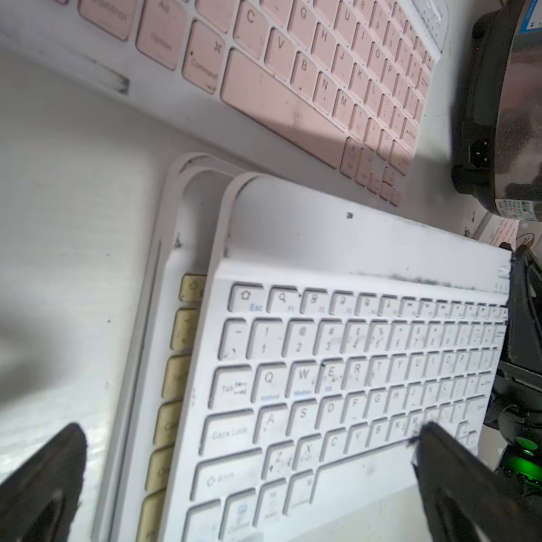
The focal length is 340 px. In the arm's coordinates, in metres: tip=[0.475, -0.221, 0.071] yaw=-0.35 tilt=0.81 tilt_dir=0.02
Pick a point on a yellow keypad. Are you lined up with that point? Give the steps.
Yellow keypad: pixel (183, 368)
Where the gripper would land, going straight down: (193, 393)
Offset right in the picture: about 0.001 m
Offset up in the picture: about 0.005 m
Picture right, in the arm's axes = (cos(yaw), sin(yaw)) = (cos(-0.35), sin(-0.35)) = (0.939, -0.343)
Picture up, in the arm's axes = (-sin(yaw), cos(yaw)) = (0.343, 0.939)
Move = offset right * picture right + offset up * picture up = 0.001 * (0.939, -0.343) + 0.005 * (0.343, 0.939) = (0.003, 0.004) m
New position = tip + move = (0.475, -0.221) + (0.003, 0.004) = (0.478, -0.217) m
Distance to move = sqrt(0.003^2 + 0.004^2) = 0.005 m
Lined up (within 0.02 m)? 0.005 < 0.02, so yes
